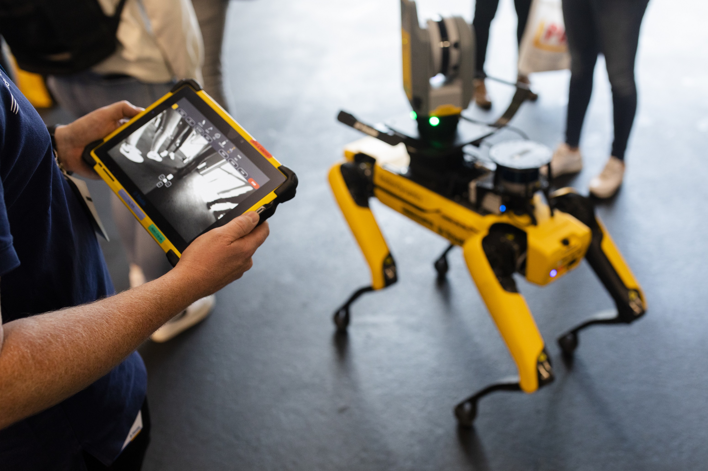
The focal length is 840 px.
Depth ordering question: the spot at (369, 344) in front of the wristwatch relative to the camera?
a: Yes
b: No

b

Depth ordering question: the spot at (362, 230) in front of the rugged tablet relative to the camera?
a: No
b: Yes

a

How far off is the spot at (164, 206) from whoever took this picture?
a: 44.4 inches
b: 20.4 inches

a

